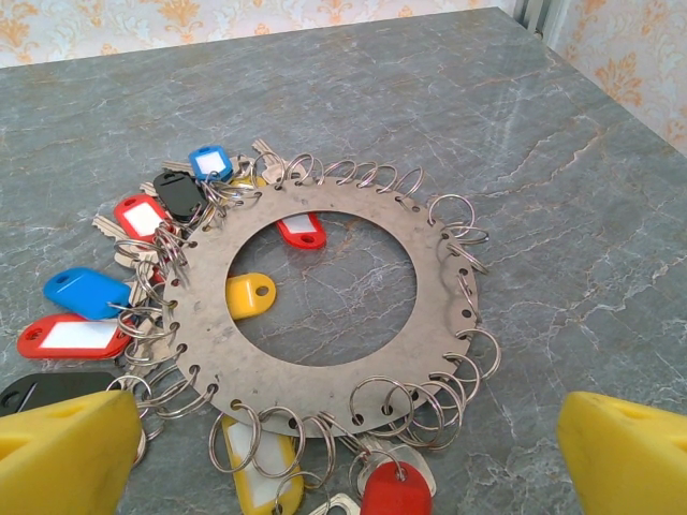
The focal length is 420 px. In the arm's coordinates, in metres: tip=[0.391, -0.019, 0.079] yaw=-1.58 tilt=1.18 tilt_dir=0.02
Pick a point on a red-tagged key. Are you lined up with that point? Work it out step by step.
Red-tagged key: at (390, 496)
Spot straight below the gripper: (360, 484)
Offset right in the picture ~ 0.010 m
Offset up in the picture ~ -0.005 m
Picture right, in the arm's axes = (cos(yaw), sin(yaw)) = (cos(-1.58), sin(-1.58)) = (-0.009, -1.000)
Picture up, in the arm's axes = (-sin(yaw), cos(yaw)) = (1.000, -0.009)
Move = offset right * picture right + offset up * picture up = 0.010 * (-0.009, -1.000) + (-0.005) * (1.000, -0.009) = (-0.005, -0.010) m
Target = tip + move = (0.391, -0.019) + (-0.005, -0.010) = (0.386, -0.029) m
Length of the move = sqrt((-0.005)**2 + (-0.010)**2) = 0.011 m
Lined up (within 0.02 m)? 0.011 < 0.02, so yes
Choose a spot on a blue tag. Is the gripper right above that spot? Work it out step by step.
Blue tag: at (82, 290)
Spot straight below the gripper: (360, 484)
Offset right in the picture ~ -0.127 m
Offset up in the picture ~ 0.079 m
Picture right, in the arm's axes = (cos(yaw), sin(yaw)) = (cos(-1.58), sin(-1.58)) = (-0.009, -1.000)
Picture up, in the arm's axes = (-sin(yaw), cos(yaw)) = (1.000, -0.009)
Move = offset right * picture right + offset up * picture up = -0.127 * (-0.009, -1.000) + 0.079 * (1.000, -0.009) = (0.080, 0.126) m
Target = tip + move = (0.391, -0.019) + (0.080, 0.126) = (0.471, 0.107) m
Length of the move = sqrt(0.080**2 + 0.126**2) = 0.149 m
Lined up (within 0.02 m)? 0.149 >= 0.02, so no
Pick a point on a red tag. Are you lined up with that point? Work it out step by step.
Red tag: at (302, 231)
Spot straight below the gripper: (360, 484)
Offset right in the picture ~ -0.027 m
Offset up in the picture ~ 0.115 m
Picture right, in the arm's axes = (cos(yaw), sin(yaw)) = (cos(-1.58), sin(-1.58)) = (-0.009, -1.000)
Picture up, in the arm's axes = (-sin(yaw), cos(yaw)) = (1.000, -0.009)
Move = offset right * picture right + offset up * picture up = -0.027 * (-0.009, -1.000) + 0.115 * (1.000, -0.009) = (0.115, 0.026) m
Target = tip + move = (0.391, -0.019) + (0.115, 0.026) = (0.506, 0.007) m
Length of the move = sqrt(0.115**2 + 0.026**2) = 0.118 m
Lined up (within 0.02 m)? 0.118 >= 0.02, so no
